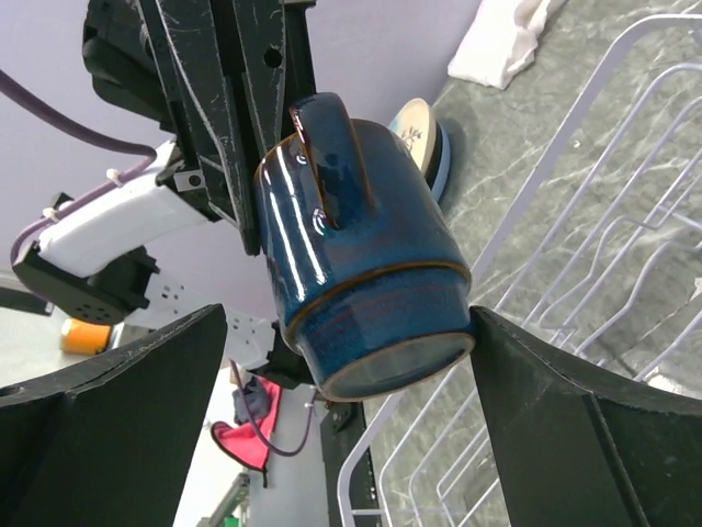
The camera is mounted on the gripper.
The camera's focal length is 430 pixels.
Q: Please say whether the dish rack located at (632,242) appears left or right of the blue mug in the photo.
A. left
B. right
A: B
Q: quick depth q: does the blue mug need to go farther from the cam or closer to the cam to get to the dish rack located at (632,242)?
A. closer
B. farther
A: B
